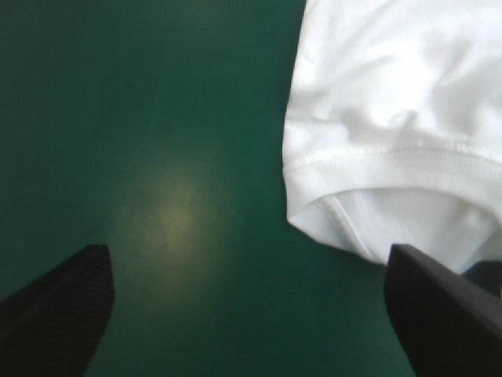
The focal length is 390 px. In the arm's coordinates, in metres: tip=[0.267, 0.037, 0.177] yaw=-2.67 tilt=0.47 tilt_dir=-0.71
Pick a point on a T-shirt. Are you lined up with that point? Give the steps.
T-shirt: at (392, 118)
Going straight down, the gripper lands at: (286, 236)
Offset right in the image ≈ 0.061 m
Offset up in the image ≈ 0.063 m
Image right, in the arm's axes = (cos(yaw), sin(yaw)) = (cos(-2.67), sin(-2.67)) = (-0.891, -0.454)
Image up, in the arm's axes = (-sin(yaw), cos(yaw)) = (0.454, -0.891)
Move = offset right × image right + offset up × image up = 0.061 × (-0.891, -0.454) + 0.063 × (0.454, -0.891) = (-0.026, -0.084) m
Goal = tip + move = (0.267, 0.037) + (-0.026, -0.084) = (0.241, -0.047) m
Length of the move = √((-0.026)² + (-0.084)²) = 0.088 m
Lined up (within 0.02 m)? 0.088 ≥ 0.02, so no
